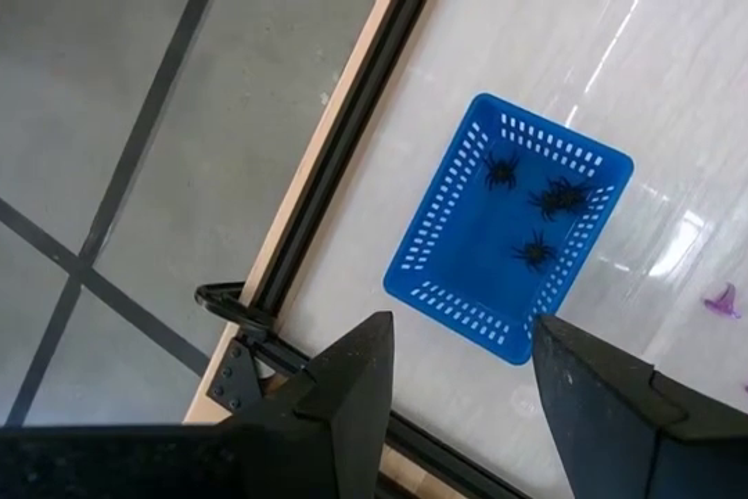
### How far ahead, along the approach direction, is the blue basket @ x=507, y=226 from the gripper fingers (centimetres)? Digits only.
23.9

### For the blue basket @ x=507, y=226, what's the left/right correction for the gripper (centimetres)? Digits only. Positive means right.
5.4

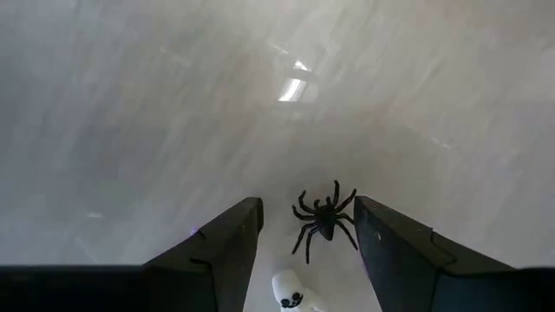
### For the black spider @ x=323, y=216, what's the left/right correction for the gripper (centimetres)? Digits only. Positive means right.
0.5

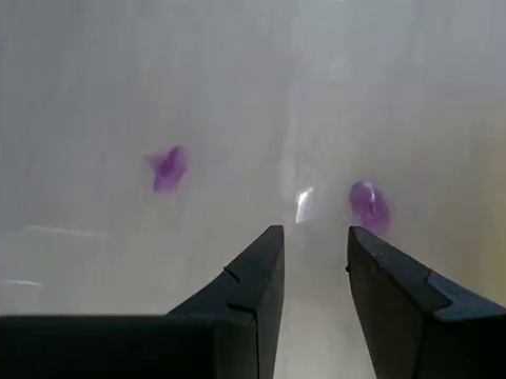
### For the purple trinket @ x=370, y=205, what's the left/right correction for the gripper (centimetres)? Digits only. Count right as positive.
2.4

